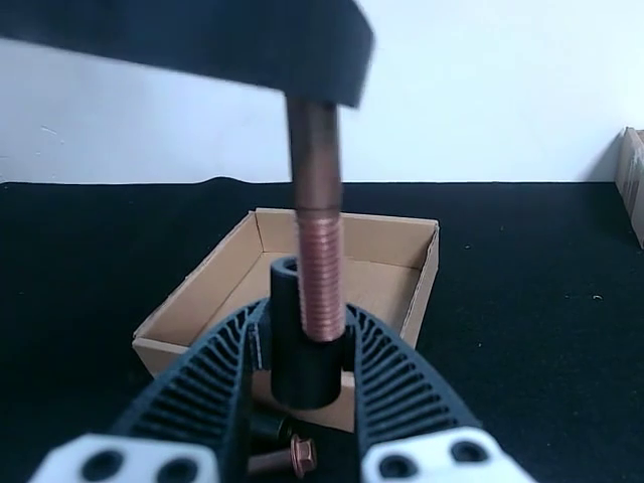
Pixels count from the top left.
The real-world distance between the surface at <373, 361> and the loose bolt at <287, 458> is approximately 16.0 centimeters.
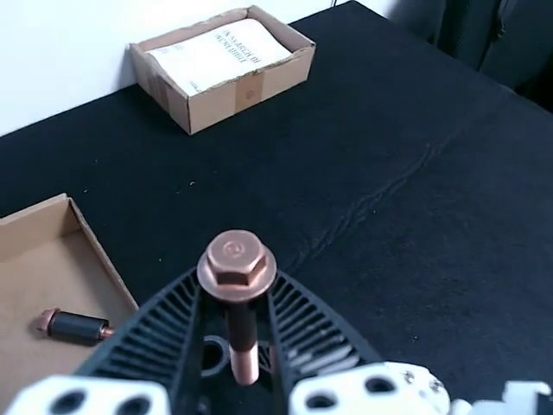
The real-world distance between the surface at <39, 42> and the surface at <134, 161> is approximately 18.0 centimeters.
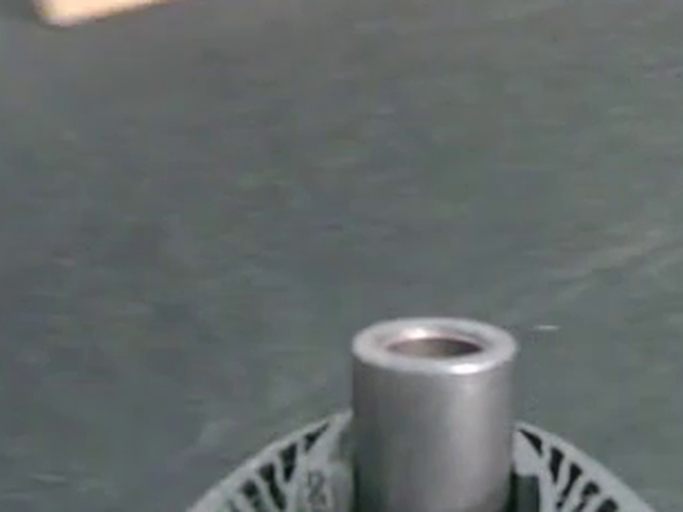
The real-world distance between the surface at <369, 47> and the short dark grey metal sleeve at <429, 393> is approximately 26.8 centimeters.
